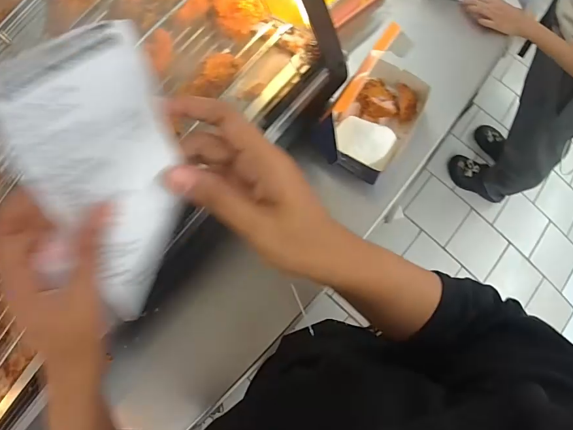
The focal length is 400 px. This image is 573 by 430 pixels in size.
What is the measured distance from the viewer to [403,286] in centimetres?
28.2

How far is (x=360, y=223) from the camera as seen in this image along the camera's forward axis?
24.90 inches

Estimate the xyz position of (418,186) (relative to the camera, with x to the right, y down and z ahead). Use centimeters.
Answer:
(49.5, -10.8, 145.2)

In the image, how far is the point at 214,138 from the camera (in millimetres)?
243

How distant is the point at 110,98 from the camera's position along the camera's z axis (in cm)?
17.4

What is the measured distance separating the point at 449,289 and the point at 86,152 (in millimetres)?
294

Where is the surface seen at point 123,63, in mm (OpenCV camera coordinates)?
(-75, -73, 170)

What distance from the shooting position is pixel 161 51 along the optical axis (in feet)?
1.682

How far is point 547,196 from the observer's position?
1403mm

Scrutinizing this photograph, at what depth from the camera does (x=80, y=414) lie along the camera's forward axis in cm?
22.5

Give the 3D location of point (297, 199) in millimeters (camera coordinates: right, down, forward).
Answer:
(7, -9, 240)

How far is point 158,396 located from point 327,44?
0.627m

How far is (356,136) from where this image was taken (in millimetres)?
589

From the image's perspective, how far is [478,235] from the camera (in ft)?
4.566
